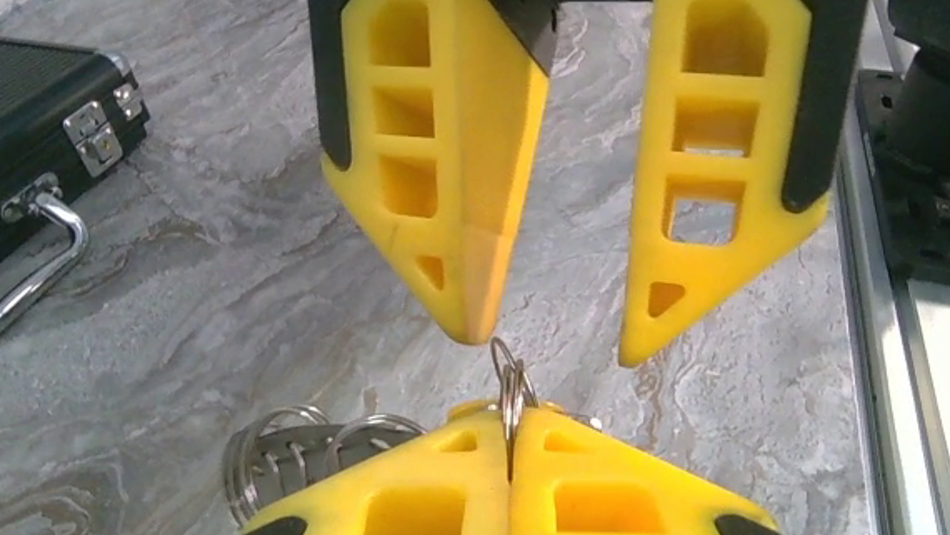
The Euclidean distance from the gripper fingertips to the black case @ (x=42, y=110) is 14.7 in.
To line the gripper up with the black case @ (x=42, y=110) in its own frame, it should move 10.0 in left and 1.4 in down.
